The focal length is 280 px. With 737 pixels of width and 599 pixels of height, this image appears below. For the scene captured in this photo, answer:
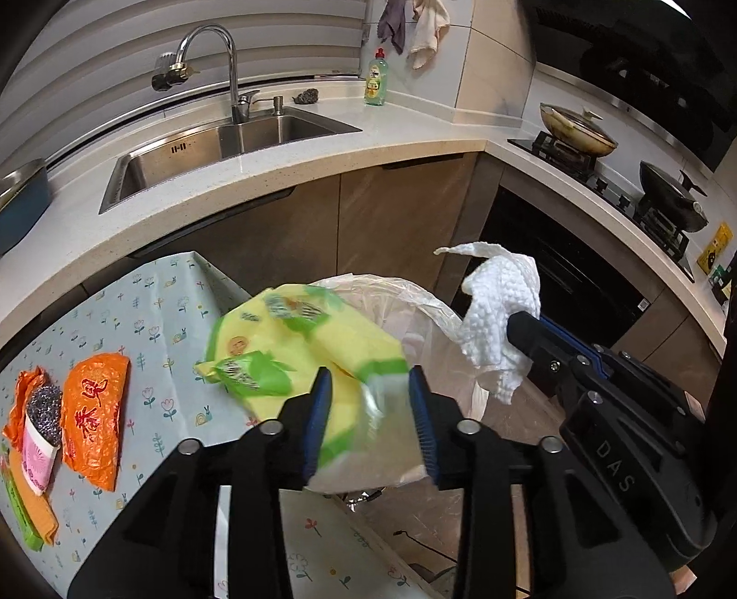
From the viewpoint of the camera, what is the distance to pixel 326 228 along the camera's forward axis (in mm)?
576

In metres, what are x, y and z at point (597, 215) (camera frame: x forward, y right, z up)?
(0.528, 0.588, 0.215)

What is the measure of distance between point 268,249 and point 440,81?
76.4 centimetres

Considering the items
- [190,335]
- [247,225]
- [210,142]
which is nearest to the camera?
[190,335]

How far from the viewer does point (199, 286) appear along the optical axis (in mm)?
308

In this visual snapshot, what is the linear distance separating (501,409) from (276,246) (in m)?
0.988

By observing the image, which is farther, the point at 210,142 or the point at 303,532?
the point at 210,142

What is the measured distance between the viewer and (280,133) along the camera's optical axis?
738mm

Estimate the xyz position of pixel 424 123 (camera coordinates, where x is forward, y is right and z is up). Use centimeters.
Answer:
(70.1, 16.1, 51.2)

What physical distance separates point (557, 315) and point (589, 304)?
126 mm

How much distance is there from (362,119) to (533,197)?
527 millimetres

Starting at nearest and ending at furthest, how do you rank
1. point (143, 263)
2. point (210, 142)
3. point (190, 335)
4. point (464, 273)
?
point (190, 335) < point (143, 263) < point (210, 142) < point (464, 273)

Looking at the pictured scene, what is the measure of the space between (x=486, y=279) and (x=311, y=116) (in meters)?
0.775

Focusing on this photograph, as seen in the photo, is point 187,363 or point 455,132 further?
point 455,132

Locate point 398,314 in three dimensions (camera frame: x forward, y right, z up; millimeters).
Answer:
(381, 41, -20)

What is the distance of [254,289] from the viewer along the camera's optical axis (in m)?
0.550

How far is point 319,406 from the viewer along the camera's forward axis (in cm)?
9.4

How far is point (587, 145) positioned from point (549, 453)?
1.010 meters

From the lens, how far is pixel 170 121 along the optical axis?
56.9cm

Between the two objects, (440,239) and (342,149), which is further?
(440,239)

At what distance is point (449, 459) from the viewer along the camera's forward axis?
6.8cm

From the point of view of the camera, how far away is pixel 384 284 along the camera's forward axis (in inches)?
14.30

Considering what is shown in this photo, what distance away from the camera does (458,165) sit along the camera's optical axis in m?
0.724
